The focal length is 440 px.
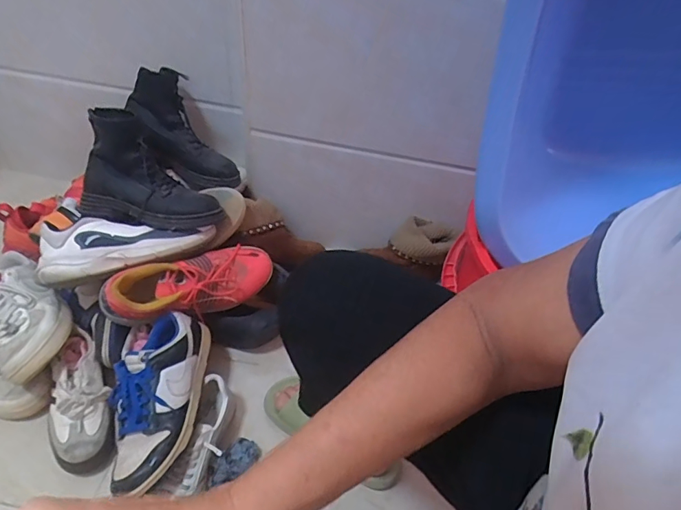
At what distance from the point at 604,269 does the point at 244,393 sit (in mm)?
701

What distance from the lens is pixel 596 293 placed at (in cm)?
23.9

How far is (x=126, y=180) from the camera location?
763mm

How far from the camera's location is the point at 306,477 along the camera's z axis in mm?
256

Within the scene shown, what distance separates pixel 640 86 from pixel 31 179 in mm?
1344

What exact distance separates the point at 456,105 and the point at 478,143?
8.1 centimetres

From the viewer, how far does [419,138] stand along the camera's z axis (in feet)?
2.789

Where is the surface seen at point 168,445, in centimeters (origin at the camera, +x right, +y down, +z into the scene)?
(-23.6, 26.3, 61.1)

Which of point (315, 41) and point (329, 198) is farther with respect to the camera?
point (329, 198)

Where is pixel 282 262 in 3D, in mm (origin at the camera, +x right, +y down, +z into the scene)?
(-125, 15, 951)

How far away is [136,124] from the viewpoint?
72.5cm

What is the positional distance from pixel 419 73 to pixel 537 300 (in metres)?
0.626

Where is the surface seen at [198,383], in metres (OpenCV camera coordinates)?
(-0.219, 0.199, 0.686)

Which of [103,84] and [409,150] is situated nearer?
[409,150]

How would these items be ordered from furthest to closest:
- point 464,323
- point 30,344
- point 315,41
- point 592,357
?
point 315,41
point 30,344
point 464,323
point 592,357

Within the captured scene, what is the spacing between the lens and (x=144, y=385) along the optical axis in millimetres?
644

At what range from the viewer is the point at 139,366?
67.2 cm

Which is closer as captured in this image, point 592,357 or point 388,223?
point 592,357

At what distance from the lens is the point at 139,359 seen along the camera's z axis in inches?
26.52

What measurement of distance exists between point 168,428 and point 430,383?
0.478 metres

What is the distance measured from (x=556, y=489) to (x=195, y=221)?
673 millimetres

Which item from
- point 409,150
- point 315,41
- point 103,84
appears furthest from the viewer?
point 103,84

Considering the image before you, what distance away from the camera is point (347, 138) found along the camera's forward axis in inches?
33.62
